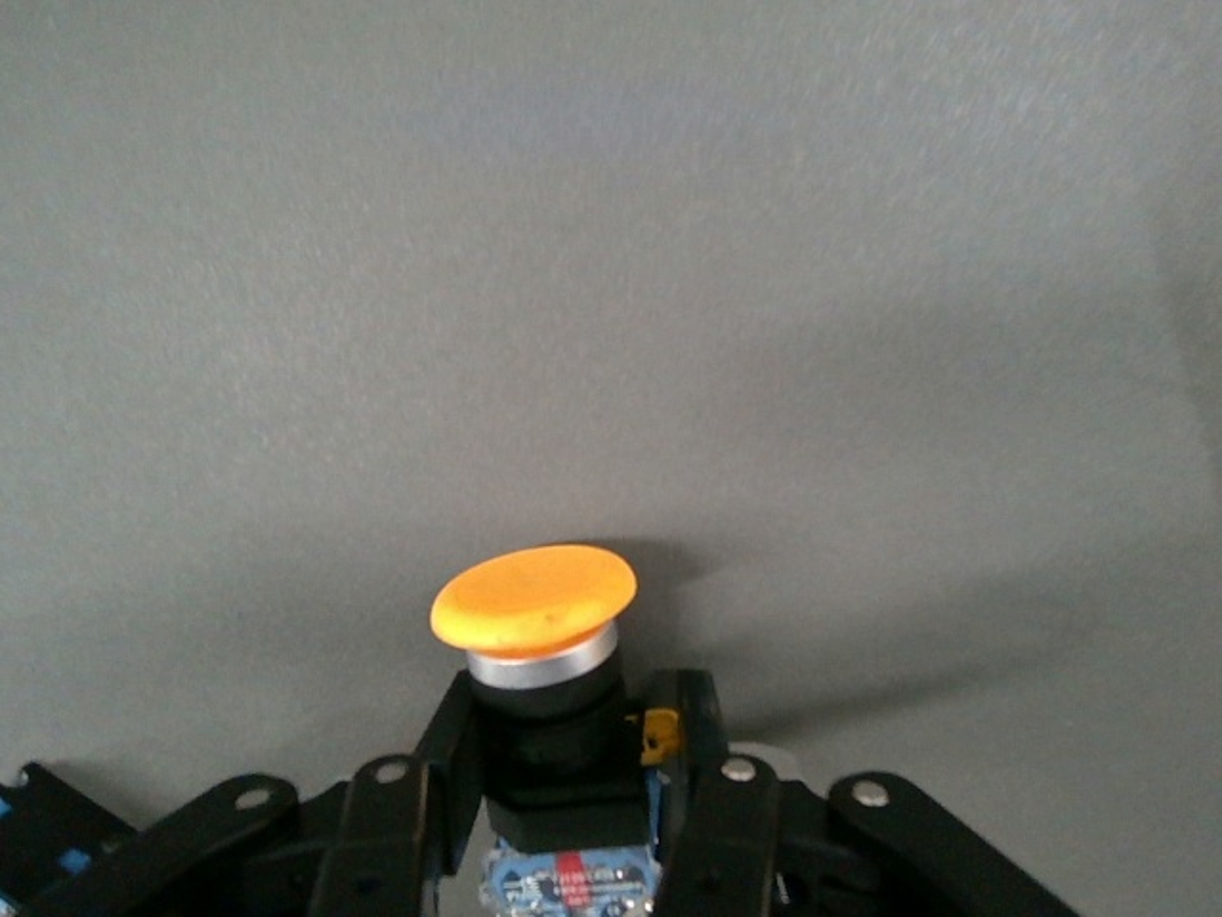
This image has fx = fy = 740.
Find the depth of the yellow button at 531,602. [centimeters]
The depth is 13.9 cm.
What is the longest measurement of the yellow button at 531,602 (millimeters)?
Roughly 40 mm at its longest.
